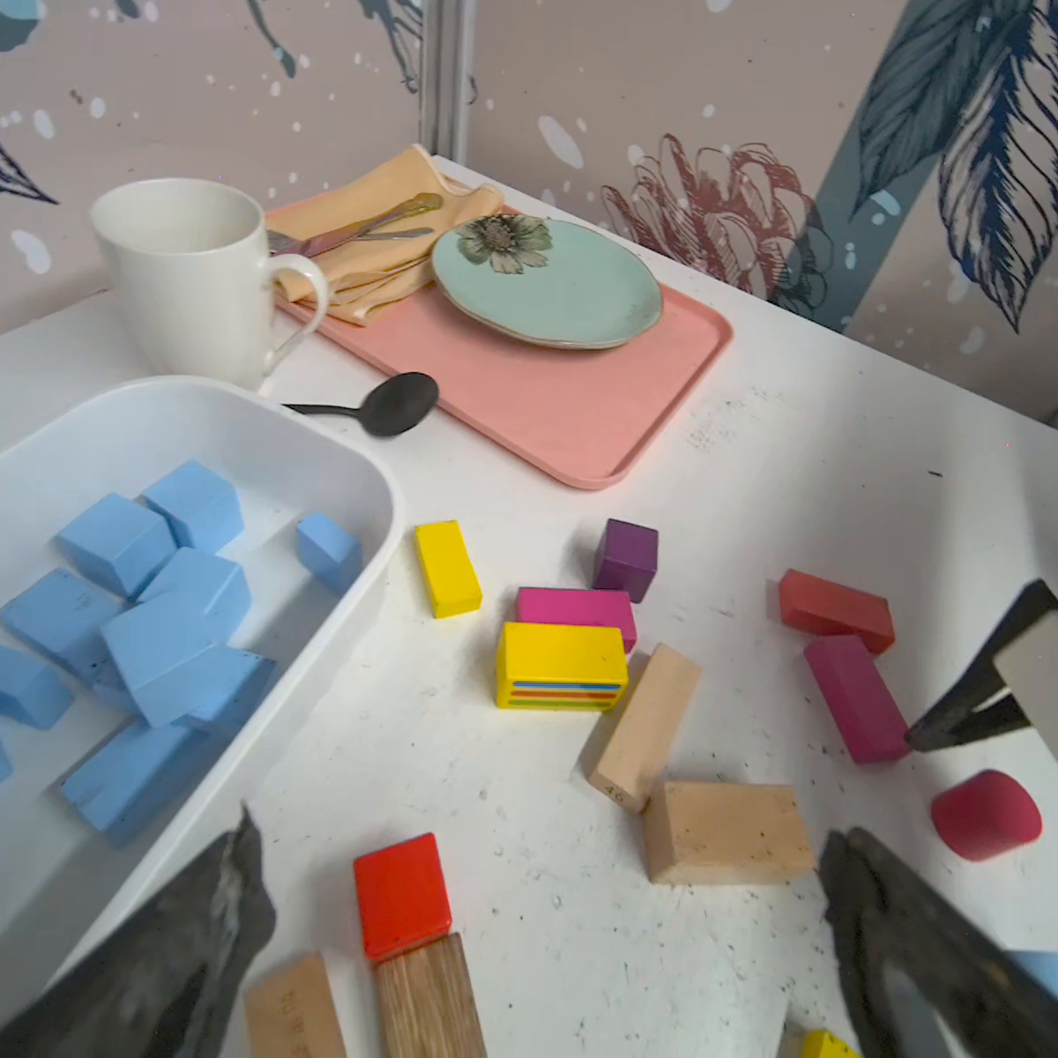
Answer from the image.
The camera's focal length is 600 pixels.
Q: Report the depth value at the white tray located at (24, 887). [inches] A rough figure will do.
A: Roughly 8 in from the viewpoint.
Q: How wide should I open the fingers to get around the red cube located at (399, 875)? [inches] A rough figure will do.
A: Close to 1 in.
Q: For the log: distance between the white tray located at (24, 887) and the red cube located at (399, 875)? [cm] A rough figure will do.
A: Somewhere around 13 cm.
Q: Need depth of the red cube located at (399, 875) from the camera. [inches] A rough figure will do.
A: Roughly 8 in.
